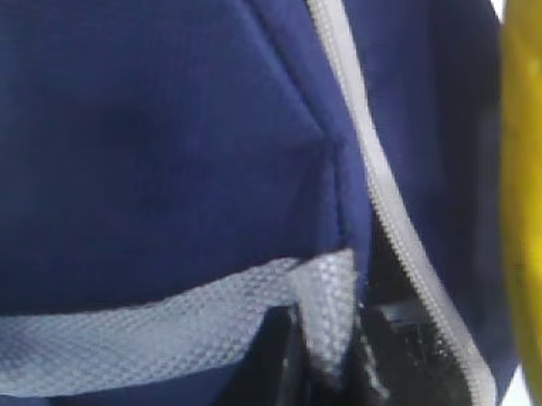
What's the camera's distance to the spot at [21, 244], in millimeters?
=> Looking through the camera, the spot at [21, 244] is about 128 millimeters away.
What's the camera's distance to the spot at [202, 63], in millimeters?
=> Looking through the camera, the spot at [202, 63] is about 114 millimeters away.
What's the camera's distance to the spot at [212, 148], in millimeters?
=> Looking through the camera, the spot at [212, 148] is about 120 millimeters away.
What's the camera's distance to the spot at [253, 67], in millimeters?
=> Looking through the camera, the spot at [253, 67] is about 114 millimeters away.
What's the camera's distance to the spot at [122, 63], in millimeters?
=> Looking through the camera, the spot at [122, 63] is about 116 millimeters away.
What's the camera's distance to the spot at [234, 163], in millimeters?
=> Looking through the camera, the spot at [234, 163] is about 121 millimeters away.
